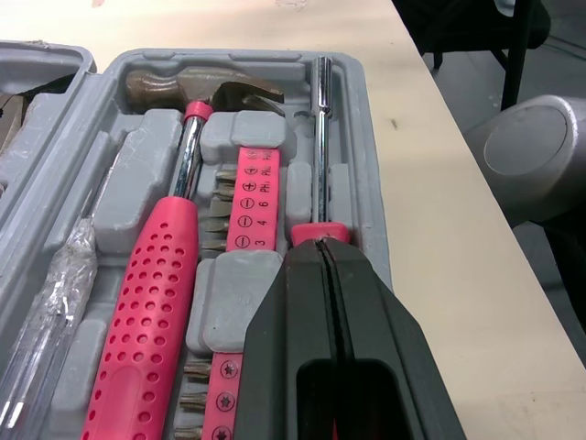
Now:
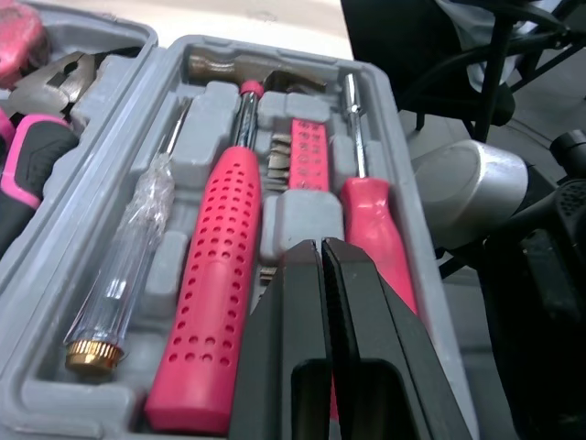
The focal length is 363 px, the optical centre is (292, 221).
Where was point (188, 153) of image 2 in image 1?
[110, 216]
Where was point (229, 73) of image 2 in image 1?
[173, 93]
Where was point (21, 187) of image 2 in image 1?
out of view
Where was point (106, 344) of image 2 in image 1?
out of view
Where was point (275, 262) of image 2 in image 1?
[202, 353]
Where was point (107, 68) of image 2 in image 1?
[34, 111]
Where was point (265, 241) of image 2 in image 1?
[192, 326]
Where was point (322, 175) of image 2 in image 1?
[268, 224]
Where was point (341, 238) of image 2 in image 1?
hidden
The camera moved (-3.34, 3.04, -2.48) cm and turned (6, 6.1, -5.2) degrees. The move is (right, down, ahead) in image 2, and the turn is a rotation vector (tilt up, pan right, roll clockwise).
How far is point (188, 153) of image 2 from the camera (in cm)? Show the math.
Same point in image 1: (110, 216)
Lens distortion: small
Without the rotation = (110, 216) rotated by (-6, -6.1, 5.2) degrees = (58, 236)
Parallax in x = 58 - 188 = -130 px
Pixels from centre = 58 - 292 = -234 px
Depth = (focal length × move right - pixels from centre × move ahead) / parallax = (363 × (-3.34) - (-234) × (-2.48)) / (-130) = (-1212.42 - 580.32) / (-130) = -1792.74 / (-130) = 13.8 cm
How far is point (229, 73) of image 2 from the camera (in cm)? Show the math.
Same point in image 1: (173, 93)
Lens distortion: small
Without the rotation = (173, 93) rotated by (-6, -6.1, 5.2) degrees = (144, 118)
Parallax in x = 144 - 229 = -85 px
Pixels from centre = 144 - 292 = -148 px
Depth = (focal length × move right - pixels from centre × move ahead) / parallax = (363 × (-3.34) - (-148) × (-2.48)) / (-85) = (-1212.42 - 367.04) / (-85) = -1579.46 / (-85) = 18.6 cm
